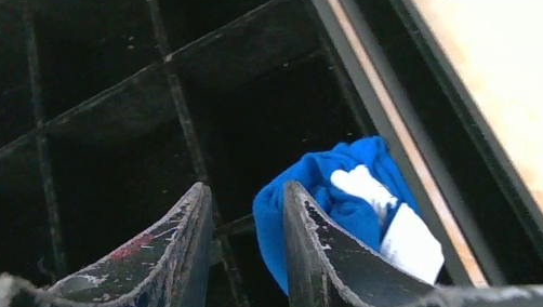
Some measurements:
The point at (412, 15) lies at roughly 15.5 centimetres from the camera.
The estimated depth of the point at (396, 4) from the camera is 16.2 centimetres.
The image puts the point at (473, 173) at a depth of 14.5 centimetres.
